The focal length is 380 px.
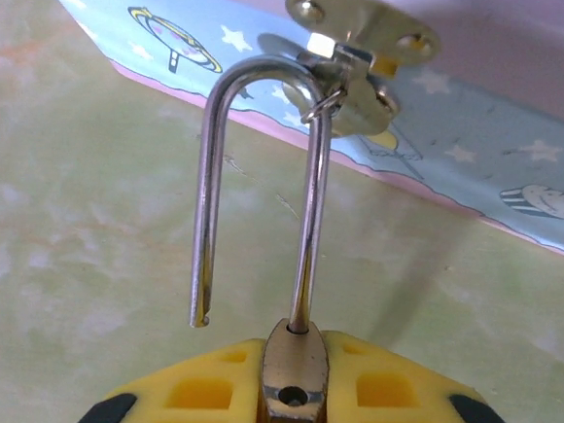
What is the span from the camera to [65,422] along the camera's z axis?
0.106 meters

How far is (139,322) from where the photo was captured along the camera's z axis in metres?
0.111

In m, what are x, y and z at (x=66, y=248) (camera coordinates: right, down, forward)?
(-0.066, 0.011, 0.117)

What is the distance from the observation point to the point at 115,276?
11.4 centimetres

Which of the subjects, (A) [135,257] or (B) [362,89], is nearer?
(B) [362,89]

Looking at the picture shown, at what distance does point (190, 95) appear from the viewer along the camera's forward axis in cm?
11.9

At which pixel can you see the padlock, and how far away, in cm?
(290, 380), 6.9 cm

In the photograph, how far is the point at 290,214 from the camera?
4.53 inches

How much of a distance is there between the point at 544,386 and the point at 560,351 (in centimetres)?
1.1

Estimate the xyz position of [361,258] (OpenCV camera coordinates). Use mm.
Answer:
(23, 14, 111)

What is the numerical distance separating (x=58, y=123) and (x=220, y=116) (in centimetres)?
8.3

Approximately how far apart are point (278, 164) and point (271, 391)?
0.226 ft

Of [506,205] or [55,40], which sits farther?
[55,40]

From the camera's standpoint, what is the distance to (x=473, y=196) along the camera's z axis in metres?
0.097

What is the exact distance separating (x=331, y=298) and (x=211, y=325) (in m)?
0.035

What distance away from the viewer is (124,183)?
0.120 meters

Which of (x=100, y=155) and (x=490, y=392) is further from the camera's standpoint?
(x=100, y=155)

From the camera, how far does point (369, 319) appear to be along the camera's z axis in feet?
0.353
